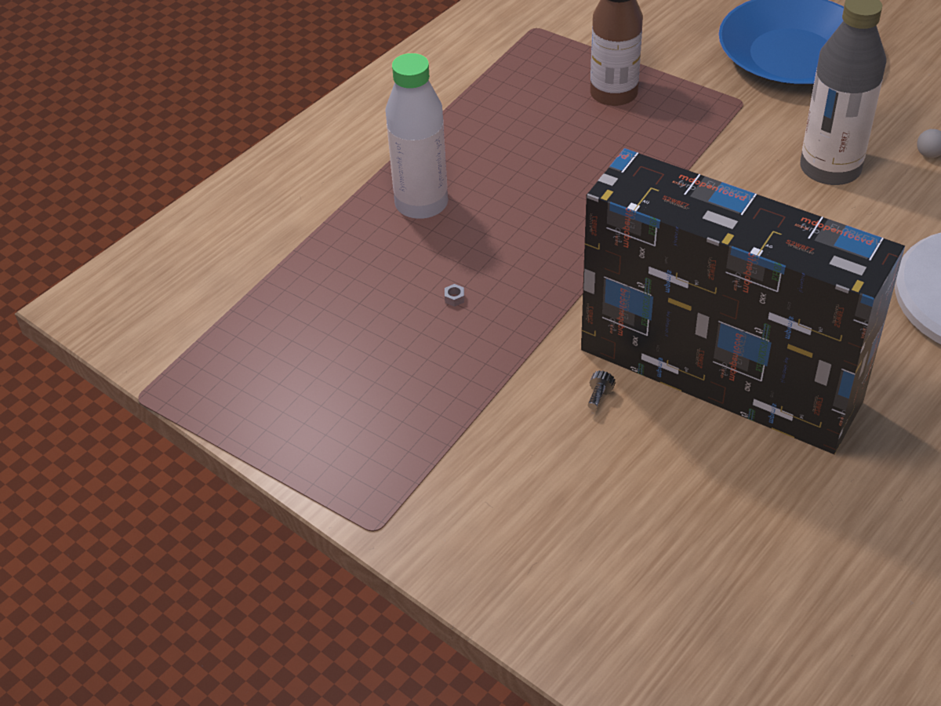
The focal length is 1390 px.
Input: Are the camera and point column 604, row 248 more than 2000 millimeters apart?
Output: nope
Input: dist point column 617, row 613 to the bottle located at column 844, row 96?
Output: roughly 497 millimeters
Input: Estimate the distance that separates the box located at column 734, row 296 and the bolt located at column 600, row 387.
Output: roughly 141 millimeters
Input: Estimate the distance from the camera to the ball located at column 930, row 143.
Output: roughly 1243 millimeters
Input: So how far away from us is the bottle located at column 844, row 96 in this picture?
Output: roughly 1170 millimeters
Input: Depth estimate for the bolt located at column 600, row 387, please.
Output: roughly 1074 millimeters
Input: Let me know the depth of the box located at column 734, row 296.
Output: roughly 984 millimeters
